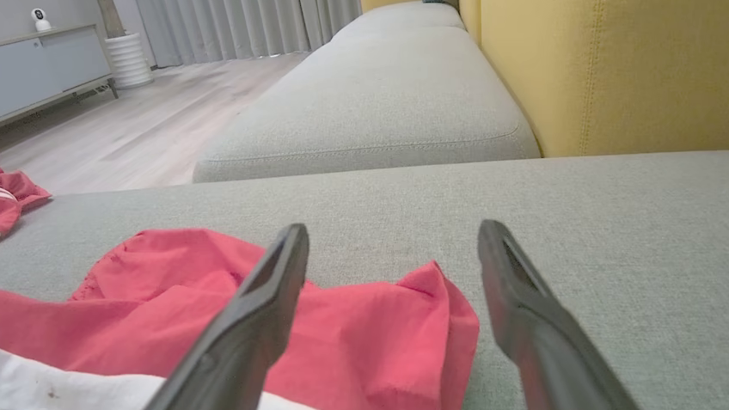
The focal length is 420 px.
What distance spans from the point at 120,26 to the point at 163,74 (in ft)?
1.696

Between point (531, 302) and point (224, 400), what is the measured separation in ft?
0.186

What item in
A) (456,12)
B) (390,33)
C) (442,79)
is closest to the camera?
(442,79)

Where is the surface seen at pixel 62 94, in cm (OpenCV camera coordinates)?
(-180.9, -66.0, 259.0)

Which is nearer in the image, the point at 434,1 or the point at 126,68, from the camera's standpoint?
the point at 434,1

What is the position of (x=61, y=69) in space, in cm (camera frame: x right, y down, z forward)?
(-181.3, -81.5, 258.3)

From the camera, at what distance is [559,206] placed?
0.329 metres

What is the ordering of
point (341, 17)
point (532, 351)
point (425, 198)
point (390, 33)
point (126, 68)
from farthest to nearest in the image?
1. point (341, 17)
2. point (126, 68)
3. point (390, 33)
4. point (425, 198)
5. point (532, 351)

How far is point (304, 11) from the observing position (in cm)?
366.6

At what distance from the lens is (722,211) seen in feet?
0.972

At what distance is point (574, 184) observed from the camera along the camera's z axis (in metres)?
0.362

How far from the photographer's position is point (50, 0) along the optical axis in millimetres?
2893

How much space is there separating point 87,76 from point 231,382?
3.337m

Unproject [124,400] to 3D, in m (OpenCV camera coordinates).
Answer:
(-0.099, 0.081, 0.179)

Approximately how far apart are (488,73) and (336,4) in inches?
122.43

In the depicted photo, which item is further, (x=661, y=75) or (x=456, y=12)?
(x=456, y=12)

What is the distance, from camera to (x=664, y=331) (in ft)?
0.695

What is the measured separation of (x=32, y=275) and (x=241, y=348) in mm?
378

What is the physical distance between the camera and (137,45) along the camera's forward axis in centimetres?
328.0

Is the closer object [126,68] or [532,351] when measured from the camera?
[532,351]

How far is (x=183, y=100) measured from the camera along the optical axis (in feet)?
8.809

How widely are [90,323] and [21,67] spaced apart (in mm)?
2818

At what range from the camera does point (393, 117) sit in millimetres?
670
